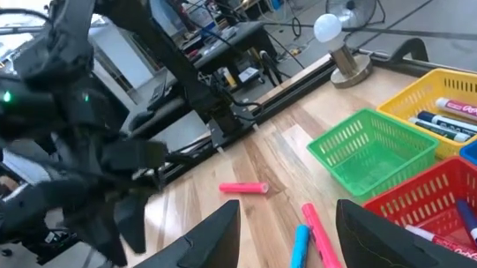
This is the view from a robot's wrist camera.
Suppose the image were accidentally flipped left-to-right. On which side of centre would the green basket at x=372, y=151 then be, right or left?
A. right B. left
B.
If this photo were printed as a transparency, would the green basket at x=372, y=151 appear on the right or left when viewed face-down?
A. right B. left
B.
